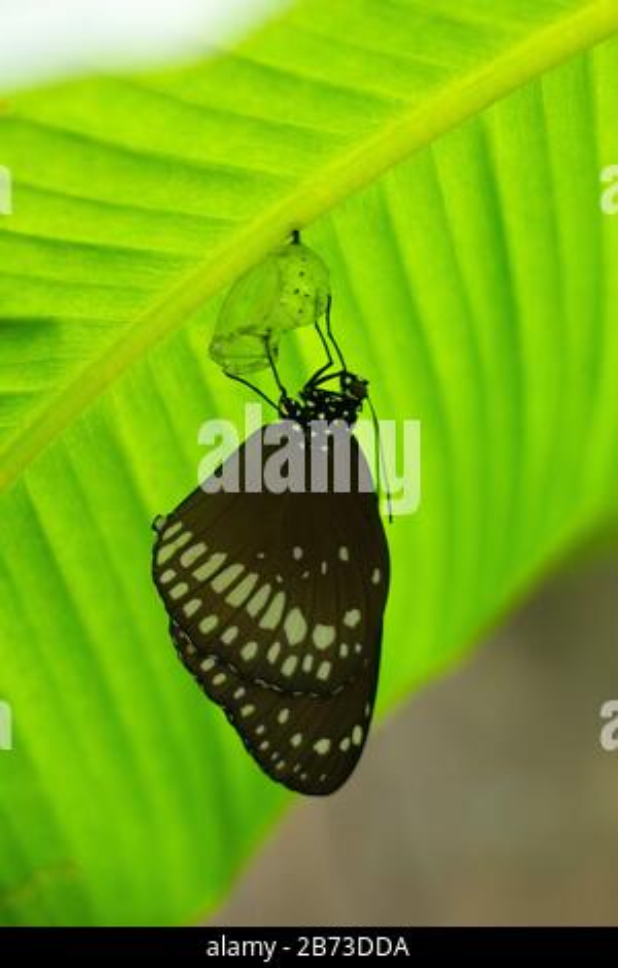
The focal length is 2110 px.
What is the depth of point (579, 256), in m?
0.276
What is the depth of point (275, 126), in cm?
24.7
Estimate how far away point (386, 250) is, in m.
0.268
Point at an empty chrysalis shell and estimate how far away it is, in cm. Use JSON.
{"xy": [268, 307], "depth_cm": 25.6}
